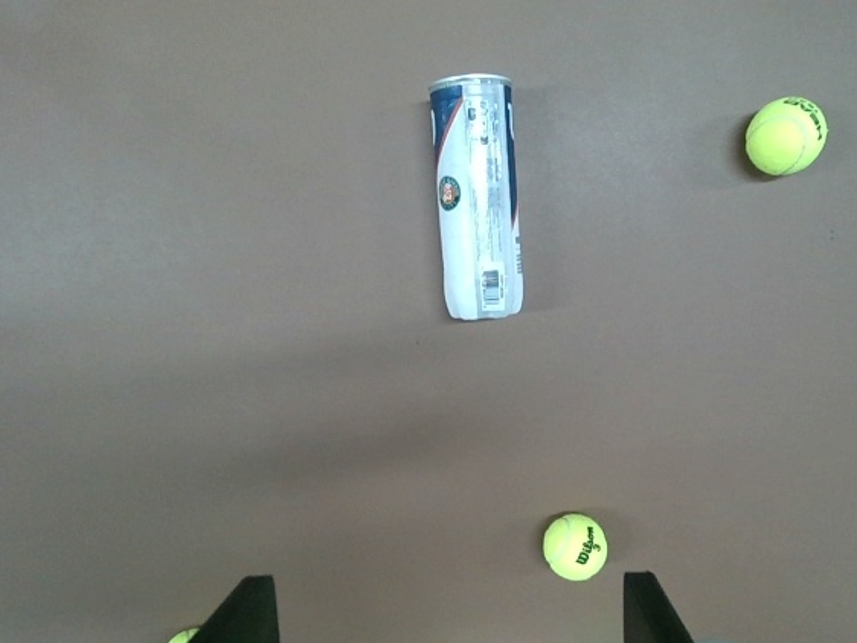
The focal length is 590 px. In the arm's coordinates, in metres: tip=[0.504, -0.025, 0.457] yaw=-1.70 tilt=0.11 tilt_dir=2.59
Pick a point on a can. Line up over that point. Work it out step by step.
Can: at (471, 102)
Spot straight below the gripper: (494, 331)
Offset right in the picture ≈ -0.015 m
Offset up in the picture ≈ 0.208 m
Picture right, in the arm's axes = (cos(yaw), sin(yaw)) = (cos(-1.70), sin(-1.70)) = (-0.129, -0.992)
Picture up, in the arm's axes = (-sin(yaw), cos(yaw)) = (0.992, -0.129)
Move = offset right × picture right + offset up × picture up = -0.015 × (-0.129, -0.992) + 0.208 × (0.992, -0.129) = (0.208, -0.012) m
Goal = tip + move = (0.504, -0.025) + (0.208, -0.012) = (0.712, -0.037) m
Length of the move = √(0.208² + (-0.012)²) = 0.208 m
Lined up to begin with (within 0.02 m)? 0.208 ≥ 0.02, so no
